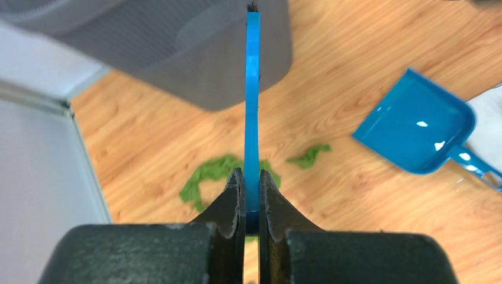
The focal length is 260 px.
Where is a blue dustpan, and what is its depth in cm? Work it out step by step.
Position in the image: (417, 127)
Edge pixels: (415, 173), (462, 101)
Size in pixels = sqrt((462 - 415)**2 + (173 - 101)**2) = 86 px
Physical size ~ 11.1 cm
Distance from the camera = focal length * physical size / size in pixels = 260 * 11.1 / 86 = 33.6 cm
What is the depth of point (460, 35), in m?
0.37
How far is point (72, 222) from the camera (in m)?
0.46
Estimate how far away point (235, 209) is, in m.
0.09
